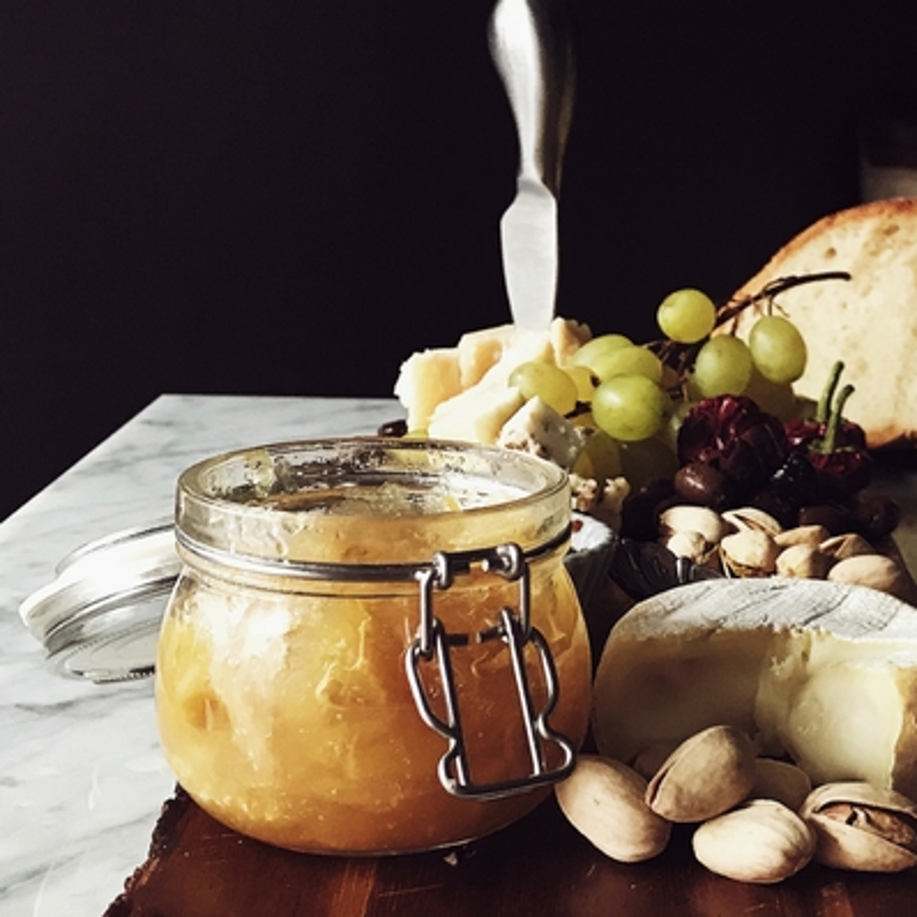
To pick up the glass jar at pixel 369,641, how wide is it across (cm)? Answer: Around 7.8 cm across.
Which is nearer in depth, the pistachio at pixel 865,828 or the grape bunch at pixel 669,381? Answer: That would be the pistachio.
